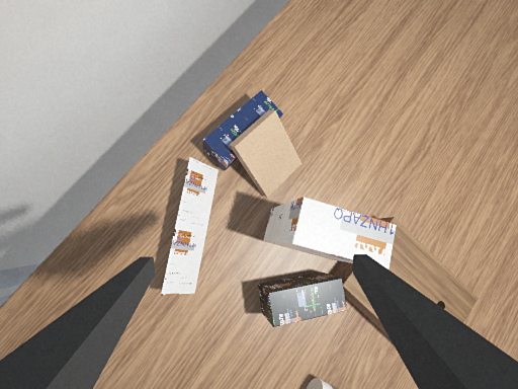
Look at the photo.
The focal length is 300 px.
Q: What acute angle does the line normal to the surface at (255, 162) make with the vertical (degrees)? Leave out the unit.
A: 35
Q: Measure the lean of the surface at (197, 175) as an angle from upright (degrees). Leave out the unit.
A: 44
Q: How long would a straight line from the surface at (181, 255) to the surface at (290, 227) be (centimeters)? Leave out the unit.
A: 13.9
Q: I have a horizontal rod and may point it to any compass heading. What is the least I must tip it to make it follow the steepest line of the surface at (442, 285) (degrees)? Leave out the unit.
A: 0
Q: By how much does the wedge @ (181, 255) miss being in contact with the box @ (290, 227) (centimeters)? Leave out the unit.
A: 7.4
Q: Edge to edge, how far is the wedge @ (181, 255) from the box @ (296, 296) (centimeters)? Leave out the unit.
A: 7.6
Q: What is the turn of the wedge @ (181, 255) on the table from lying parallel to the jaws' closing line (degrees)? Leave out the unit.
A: 80
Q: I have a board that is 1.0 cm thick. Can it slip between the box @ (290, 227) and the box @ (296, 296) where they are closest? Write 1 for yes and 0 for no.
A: 1
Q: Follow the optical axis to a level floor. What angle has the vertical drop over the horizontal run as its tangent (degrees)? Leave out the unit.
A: 76
